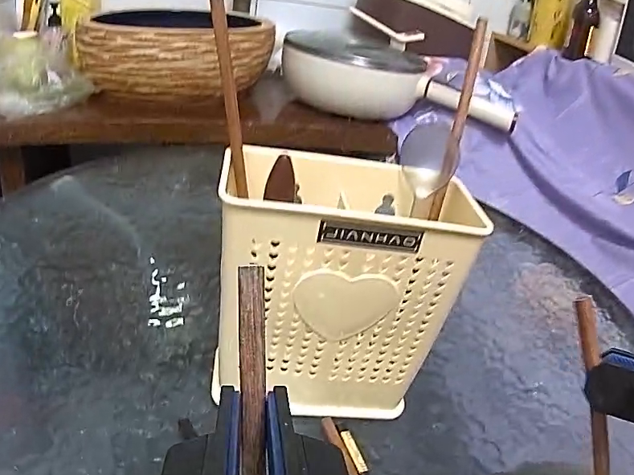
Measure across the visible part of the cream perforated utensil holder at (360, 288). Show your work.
Real size: about 16.6 cm
Edges: (328, 414), (362, 161)
Size in pixels = sqrt((362 - 328)^2 + (414 - 161)^2) = 255 px
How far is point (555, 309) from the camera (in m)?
0.452
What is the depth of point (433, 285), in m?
0.253
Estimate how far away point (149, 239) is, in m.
0.480
